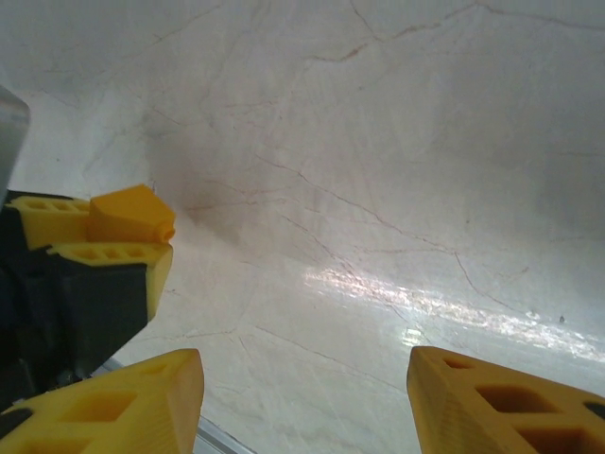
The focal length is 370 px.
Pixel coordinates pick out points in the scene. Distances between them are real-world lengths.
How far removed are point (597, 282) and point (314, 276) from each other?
110 mm

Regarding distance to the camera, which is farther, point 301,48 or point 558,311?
point 301,48

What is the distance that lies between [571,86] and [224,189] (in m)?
0.158

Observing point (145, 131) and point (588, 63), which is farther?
point (145, 131)

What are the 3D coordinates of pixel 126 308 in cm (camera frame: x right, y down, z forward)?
(-7.7, 3.6, 16.6)

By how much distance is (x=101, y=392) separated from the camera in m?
0.070

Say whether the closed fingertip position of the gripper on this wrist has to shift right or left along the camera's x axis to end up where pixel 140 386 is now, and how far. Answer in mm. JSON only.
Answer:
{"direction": "left", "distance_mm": 32}

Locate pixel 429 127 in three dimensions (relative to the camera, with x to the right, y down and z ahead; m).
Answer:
(0.049, -0.038, 0.138)

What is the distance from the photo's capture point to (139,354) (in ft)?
1.003

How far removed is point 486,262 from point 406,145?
0.053m

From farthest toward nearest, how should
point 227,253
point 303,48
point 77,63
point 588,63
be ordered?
point 77,63 → point 227,253 → point 303,48 → point 588,63

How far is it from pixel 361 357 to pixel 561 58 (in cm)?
14.0

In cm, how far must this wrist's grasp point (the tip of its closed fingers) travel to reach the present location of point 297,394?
12.9

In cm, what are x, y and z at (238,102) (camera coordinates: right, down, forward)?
(-3.0, -6.4, 18.9)

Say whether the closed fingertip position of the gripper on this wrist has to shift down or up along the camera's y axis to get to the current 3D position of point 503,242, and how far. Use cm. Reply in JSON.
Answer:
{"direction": "up", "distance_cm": 3.0}

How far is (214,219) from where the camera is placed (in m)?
0.218

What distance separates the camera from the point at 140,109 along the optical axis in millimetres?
237

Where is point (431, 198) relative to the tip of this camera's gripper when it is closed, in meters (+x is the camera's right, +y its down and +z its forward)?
(0.050, -0.047, 0.050)

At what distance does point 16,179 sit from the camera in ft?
1.254

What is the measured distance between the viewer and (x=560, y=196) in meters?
0.119

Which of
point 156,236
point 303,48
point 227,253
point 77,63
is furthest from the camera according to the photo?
point 77,63

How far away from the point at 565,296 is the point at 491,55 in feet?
0.277

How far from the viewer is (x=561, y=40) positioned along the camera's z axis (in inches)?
4.37

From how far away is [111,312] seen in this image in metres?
0.159

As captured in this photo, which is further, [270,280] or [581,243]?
[270,280]

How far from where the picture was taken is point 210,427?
0.265 metres

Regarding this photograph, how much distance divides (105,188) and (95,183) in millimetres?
15
